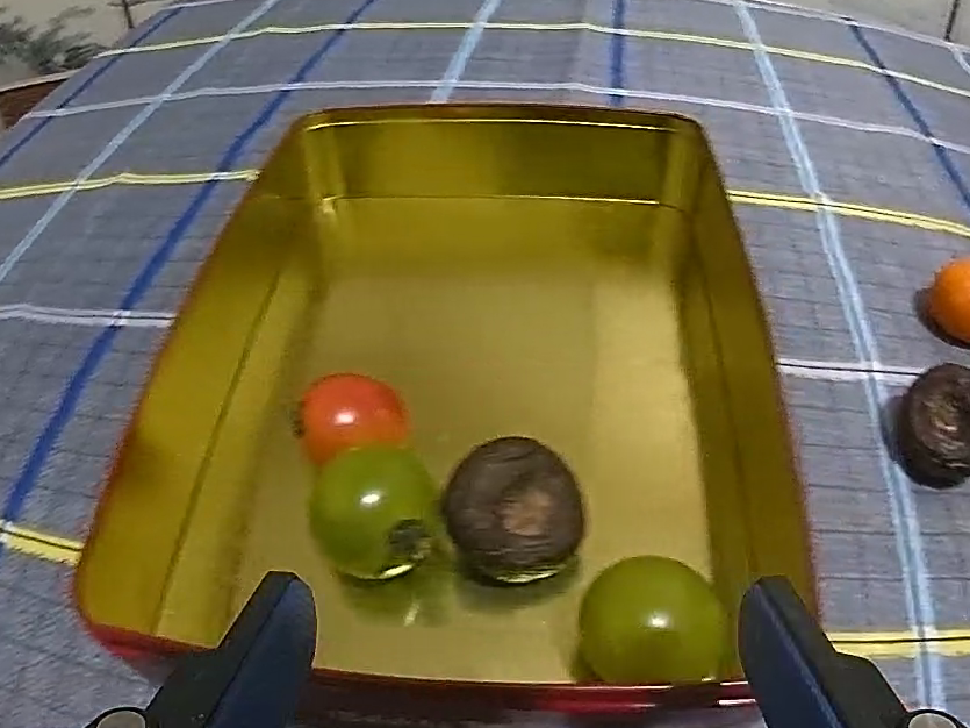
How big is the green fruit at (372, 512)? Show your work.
True size ≈ 3.6 cm
Edge pixels: (372, 445), (372, 580)
Size in the image = 580 - 445 = 135 px
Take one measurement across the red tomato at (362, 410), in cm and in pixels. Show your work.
True size ≈ 3.3 cm
Edge pixels: (295, 426), (401, 401)
Size in the image = √((401 - 295)² + (426 - 401)²) = 109 px
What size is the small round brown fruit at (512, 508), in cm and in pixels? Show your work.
True size ≈ 4.0 cm
Edge pixels: (490, 441), (536, 579)
Size in the image = √((536 - 490)² + (579 - 441)²) = 145 px
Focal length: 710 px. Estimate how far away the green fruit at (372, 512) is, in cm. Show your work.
Depth = focal length × true size / size in the image = 710 × 3.6 / 135 = 18.9 cm
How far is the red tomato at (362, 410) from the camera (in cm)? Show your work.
Depth = focal length × true size / size in the image = 710 × 3.3 / 109 = 21.5 cm
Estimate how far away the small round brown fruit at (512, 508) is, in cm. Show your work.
Depth = focal length × true size / size in the image = 710 × 4.0 / 145 = 19.6 cm
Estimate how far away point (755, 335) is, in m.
0.208
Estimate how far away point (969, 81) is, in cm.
46.7
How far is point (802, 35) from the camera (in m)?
0.495
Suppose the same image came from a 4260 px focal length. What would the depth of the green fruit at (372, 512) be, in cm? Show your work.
Depth = focal length × true size / size in the image = 4260 × 3.6 / 135 = 113.6 cm
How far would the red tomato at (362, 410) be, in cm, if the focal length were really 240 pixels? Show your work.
Depth = focal length × true size / size in the image = 240 × 3.3 / 109 = 7.3 cm
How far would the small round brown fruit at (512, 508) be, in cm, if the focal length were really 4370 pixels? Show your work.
Depth = focal length × true size / size in the image = 4370 × 4.0 / 145 = 120.6 cm
